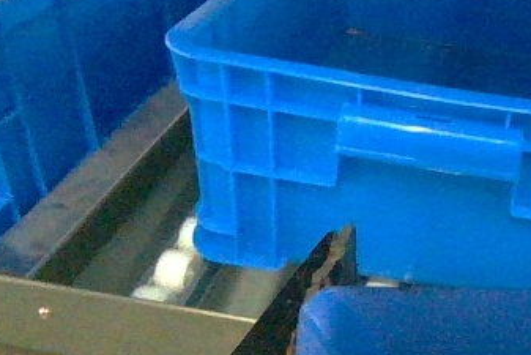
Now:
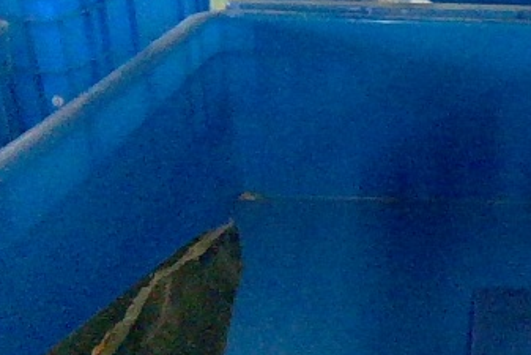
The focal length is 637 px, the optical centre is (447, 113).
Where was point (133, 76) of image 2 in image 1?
out of view
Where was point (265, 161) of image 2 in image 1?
[365, 8]
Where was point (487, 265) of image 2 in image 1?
[504, 88]
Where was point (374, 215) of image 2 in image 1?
[434, 52]
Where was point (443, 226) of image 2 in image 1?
[479, 64]
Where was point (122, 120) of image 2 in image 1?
out of view
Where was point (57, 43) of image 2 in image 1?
out of view
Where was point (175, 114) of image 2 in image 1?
out of view
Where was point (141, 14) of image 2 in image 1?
out of view
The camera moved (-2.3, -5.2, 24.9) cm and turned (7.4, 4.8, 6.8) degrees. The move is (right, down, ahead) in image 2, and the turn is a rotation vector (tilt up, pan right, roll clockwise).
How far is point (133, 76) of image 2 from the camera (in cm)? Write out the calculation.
In image 1: out of view, so can't triangulate
Estimated depth ≈ 35.1 cm
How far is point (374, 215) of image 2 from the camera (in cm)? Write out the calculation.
In image 1: (434, 52)
Lens distortion: small
With the camera's turn undone = (434, 52) rotated by (-7.4, -4.8, -6.8) degrees = (378, 139)
Parallax in y = 139 - 215 = -76 px
Pixels from centre = 139 - 113 = 26 px
Depth = (focal length × move down - pixels from centre × move ahead) / parallax = (637 × (-5.2) - 26 × 24.9) / (-76) = (-3312.4 - 647.4) / (-76) = -3959.8 / (-76) = 52.1 cm
